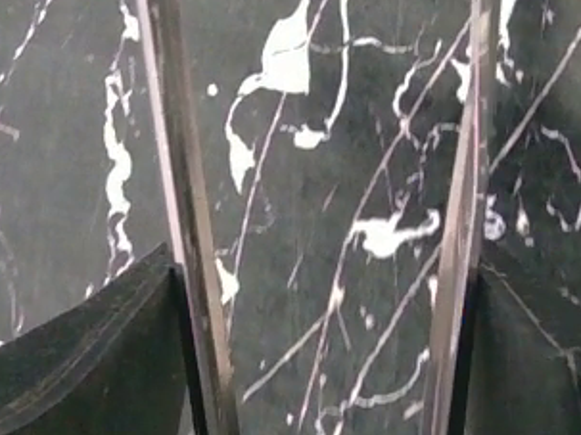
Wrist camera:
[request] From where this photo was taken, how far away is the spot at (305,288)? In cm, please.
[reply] Roughly 21.2 centimeters from the viewpoint.
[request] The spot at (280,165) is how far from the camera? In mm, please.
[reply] Close to 207 millimeters.
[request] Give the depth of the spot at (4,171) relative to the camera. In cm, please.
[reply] Approximately 24.9 centimeters.
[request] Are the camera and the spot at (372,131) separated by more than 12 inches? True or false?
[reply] False
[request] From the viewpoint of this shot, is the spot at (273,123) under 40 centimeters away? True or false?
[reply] True
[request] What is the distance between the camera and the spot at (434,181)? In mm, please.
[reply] The camera is 189 millimeters from the spot at (434,181).
